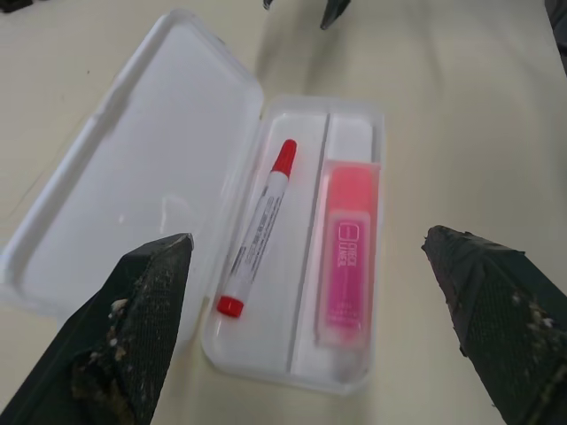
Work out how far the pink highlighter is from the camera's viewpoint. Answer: 194mm
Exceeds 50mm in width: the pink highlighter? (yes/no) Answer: No
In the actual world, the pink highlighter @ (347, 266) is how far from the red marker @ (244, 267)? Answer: 58mm
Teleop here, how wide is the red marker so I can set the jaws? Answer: 13mm
